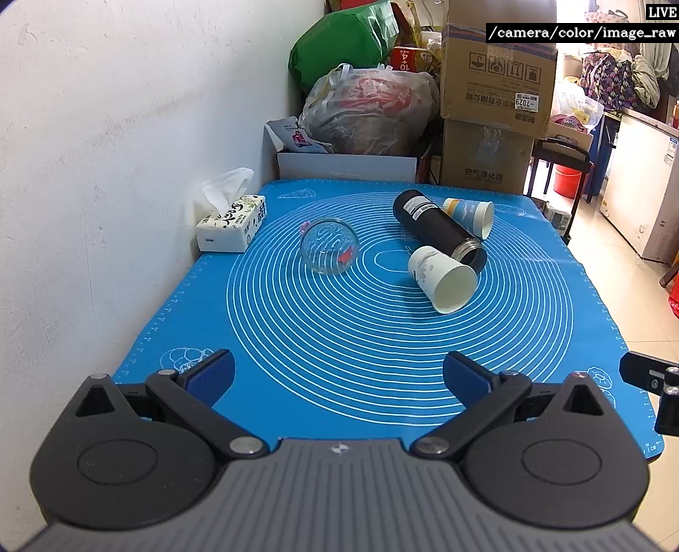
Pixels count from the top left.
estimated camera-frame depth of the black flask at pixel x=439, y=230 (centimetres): 45.1
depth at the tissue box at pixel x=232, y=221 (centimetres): 49.4
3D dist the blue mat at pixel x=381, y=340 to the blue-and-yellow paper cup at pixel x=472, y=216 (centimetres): 29.8
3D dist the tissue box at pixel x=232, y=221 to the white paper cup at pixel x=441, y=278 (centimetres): 33.9
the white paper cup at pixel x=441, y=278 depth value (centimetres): 35.6
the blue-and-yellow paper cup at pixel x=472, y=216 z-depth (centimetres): 51.4
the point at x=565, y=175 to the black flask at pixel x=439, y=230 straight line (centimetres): 214.9
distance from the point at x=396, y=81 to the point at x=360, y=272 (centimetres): 58.3
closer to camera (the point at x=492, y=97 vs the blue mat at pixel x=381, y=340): blue mat at pixel x=381, y=340
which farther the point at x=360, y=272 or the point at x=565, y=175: point at x=565, y=175
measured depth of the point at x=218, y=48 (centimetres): 46.0
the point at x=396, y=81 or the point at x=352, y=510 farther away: point at x=396, y=81
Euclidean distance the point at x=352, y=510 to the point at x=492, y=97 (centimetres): 74.9
